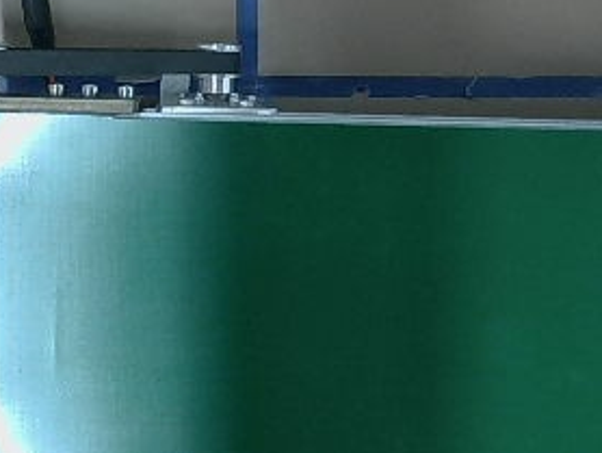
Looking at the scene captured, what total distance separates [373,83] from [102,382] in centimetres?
18.0

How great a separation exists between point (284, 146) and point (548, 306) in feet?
0.395

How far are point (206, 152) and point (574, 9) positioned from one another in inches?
7.51

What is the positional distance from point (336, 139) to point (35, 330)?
5.47 inches

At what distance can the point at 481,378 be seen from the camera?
0.412 meters

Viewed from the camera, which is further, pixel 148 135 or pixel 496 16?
pixel 496 16

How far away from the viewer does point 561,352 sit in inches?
16.18

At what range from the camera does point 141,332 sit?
39.6 cm

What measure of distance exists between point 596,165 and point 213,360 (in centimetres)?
16.3

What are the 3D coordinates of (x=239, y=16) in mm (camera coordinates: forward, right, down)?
(451, -28, -95)

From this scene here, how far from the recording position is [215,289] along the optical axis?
15.44 inches

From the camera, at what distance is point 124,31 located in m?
0.448

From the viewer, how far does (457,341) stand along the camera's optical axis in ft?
1.335

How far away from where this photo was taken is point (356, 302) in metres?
0.399

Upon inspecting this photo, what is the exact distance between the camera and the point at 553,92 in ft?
1.545

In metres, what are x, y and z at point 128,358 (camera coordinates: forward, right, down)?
(0.399, -0.068, 0.052)

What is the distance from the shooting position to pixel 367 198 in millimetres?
387

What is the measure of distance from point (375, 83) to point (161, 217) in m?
0.135

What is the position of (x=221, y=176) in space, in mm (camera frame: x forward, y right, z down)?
(380, -30, -19)
